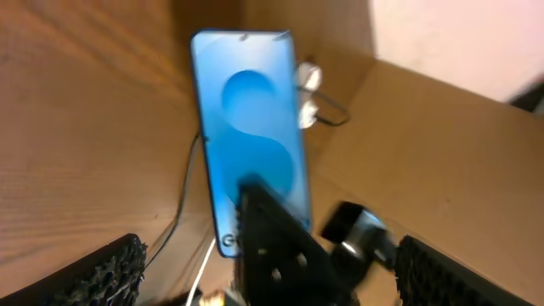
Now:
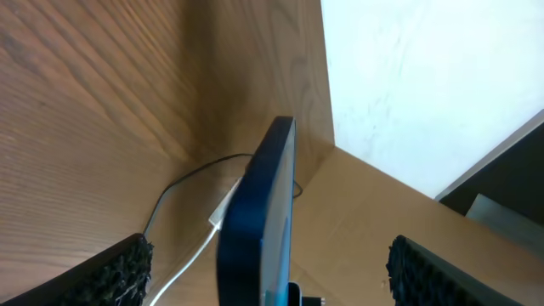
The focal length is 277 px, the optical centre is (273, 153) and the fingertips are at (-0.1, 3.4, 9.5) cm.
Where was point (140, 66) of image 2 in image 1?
out of view
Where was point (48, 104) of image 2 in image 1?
[14, 57]
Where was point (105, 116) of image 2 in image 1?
[94, 62]
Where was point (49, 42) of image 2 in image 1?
out of view
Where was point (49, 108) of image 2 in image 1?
[18, 62]
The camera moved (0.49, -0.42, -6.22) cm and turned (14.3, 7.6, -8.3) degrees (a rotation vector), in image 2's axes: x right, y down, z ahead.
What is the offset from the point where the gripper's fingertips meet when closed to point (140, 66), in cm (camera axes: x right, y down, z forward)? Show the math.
Match in image 1: out of view, so can't triangulate
Depth ≈ 27.4 cm
Right of the camera ≈ -13.3 cm
Down from the camera ≈ -8.7 cm
Offset = (right, down, depth) - fingertips = (-13.3, -8.7, 27.4) - (-0.1, 3.4, 9.5) = (-13.2, -12.1, 17.9) cm
Between the fingers? no
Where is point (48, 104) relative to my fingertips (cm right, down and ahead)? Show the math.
Match in image 1: (14, 57)
Lens distortion: small
Corrected for the turn = (14, 57) rotated by (-14.3, -7.6, 8.3) degrees = (-27, 81)
Parallax in x = -27 - 48 = -75 px
Pixels from centre = -27 - 273 = -300 px
Depth = (focal length × move right - pixels from centre × move ahead) / parallax = (277 × 0.49 - (-300) × (-6.22)) / (-75) = (135.73 - 1866) / (-75) = -1730.27 / (-75) = 23.1 cm
Right of the camera ≈ -19.0 cm
Down from the camera ≈ -4.2 cm
Offset = (right, down, depth) - fingertips = (-19.0, -4.2, 23.1) - (-0.1, 3.4, 9.5) = (-18.9, -7.6, 13.6) cm
Between the fingers? no
